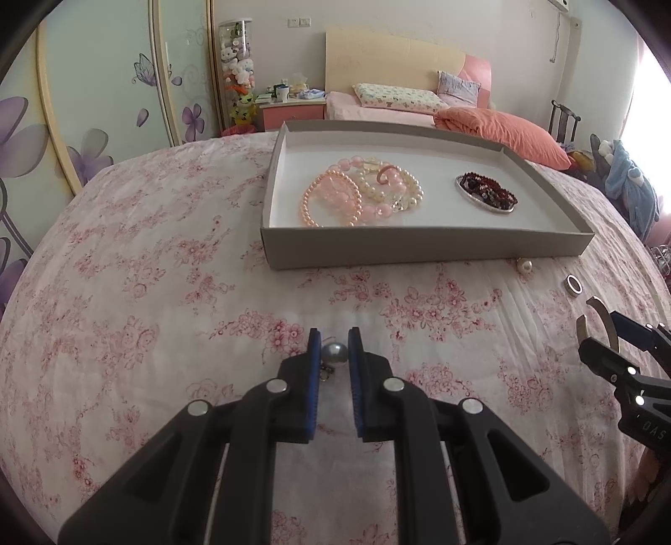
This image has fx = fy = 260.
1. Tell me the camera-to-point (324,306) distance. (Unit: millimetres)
150
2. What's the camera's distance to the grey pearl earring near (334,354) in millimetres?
119
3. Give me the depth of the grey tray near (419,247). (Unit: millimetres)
159
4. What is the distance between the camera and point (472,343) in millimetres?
135
